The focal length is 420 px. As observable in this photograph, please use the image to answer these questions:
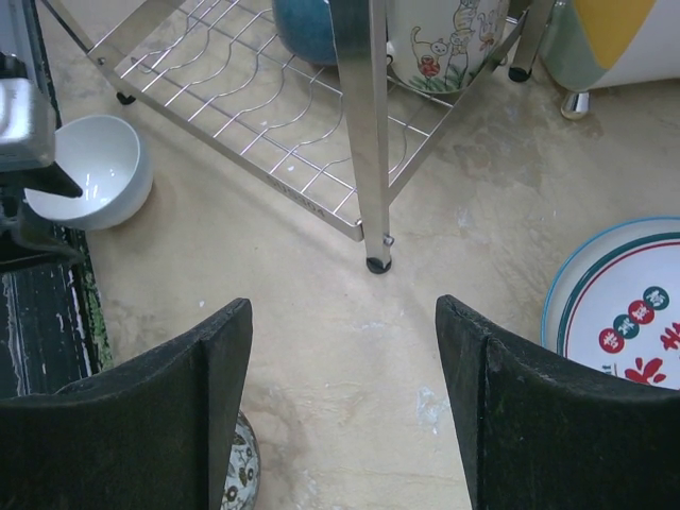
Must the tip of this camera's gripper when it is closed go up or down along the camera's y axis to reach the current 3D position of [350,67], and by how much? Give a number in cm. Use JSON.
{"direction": "up", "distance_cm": 9.7}

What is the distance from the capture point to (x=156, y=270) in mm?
418

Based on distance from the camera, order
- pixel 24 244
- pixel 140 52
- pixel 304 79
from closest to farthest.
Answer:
pixel 24 244, pixel 304 79, pixel 140 52

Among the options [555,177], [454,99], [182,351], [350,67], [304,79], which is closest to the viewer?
[182,351]

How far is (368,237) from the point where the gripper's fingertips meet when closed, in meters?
0.186

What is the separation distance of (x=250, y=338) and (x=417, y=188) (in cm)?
30.1

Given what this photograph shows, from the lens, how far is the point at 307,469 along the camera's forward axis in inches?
13.10

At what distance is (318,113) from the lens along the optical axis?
0.461 m

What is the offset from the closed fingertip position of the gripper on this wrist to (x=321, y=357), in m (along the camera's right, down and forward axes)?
(-0.021, 0.069, 0.214)

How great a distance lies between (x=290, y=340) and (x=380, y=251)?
0.115 metres

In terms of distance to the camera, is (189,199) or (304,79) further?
(304,79)

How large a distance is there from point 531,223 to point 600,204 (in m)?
0.066

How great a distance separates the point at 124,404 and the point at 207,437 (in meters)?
0.041

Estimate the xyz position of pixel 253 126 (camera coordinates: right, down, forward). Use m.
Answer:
(-0.105, -0.150, 0.466)

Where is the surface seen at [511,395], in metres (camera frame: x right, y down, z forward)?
(0.034, 0.028, 0.085)

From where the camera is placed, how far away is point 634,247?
0.312 metres

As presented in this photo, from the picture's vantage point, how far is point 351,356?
36.1 centimetres

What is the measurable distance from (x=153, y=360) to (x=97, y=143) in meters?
0.433

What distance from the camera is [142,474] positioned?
0.072 metres

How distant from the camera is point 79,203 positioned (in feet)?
1.390

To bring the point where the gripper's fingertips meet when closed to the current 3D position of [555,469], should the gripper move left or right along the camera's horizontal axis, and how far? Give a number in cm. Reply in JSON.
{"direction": "right", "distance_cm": 3.5}

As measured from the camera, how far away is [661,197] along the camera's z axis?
1.232 feet

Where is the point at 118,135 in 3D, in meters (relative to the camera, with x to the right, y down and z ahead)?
(-0.237, -0.129, 0.428)

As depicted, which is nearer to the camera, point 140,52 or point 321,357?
point 321,357

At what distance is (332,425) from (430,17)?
33.5 centimetres

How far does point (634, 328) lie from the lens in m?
0.309

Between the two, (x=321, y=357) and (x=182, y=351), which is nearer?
(x=182, y=351)
